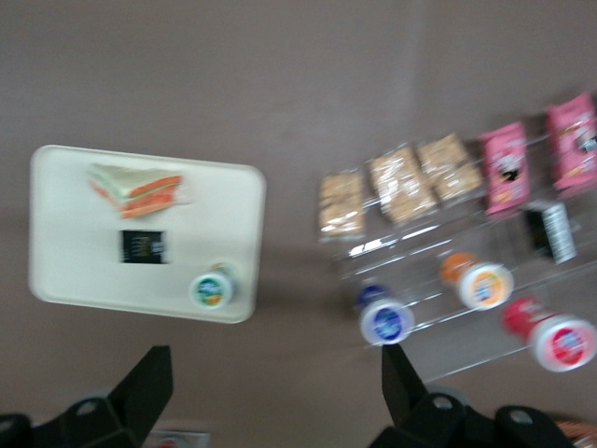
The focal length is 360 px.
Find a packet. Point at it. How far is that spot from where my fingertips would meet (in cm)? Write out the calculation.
Where the fingertips would meet: at (280, 348), depth ≈ 15.5 cm
Packet: at (505, 145), depth ≈ 51.4 cm
Forward = object depth - fingertip depth = 51.4 - 15.5 = 35.9 cm
Right of the fingertips ≈ 30.1 cm
Down from the fingertips ≈ -16.8 cm
Distance = sqrt(forward^2 + right^2 + down^2) = sqrt(35.9^2 + 30.1^2 + (-16.8)^2) = 49.8 cm
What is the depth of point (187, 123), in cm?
57.7
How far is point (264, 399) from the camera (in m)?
0.638
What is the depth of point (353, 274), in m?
0.606
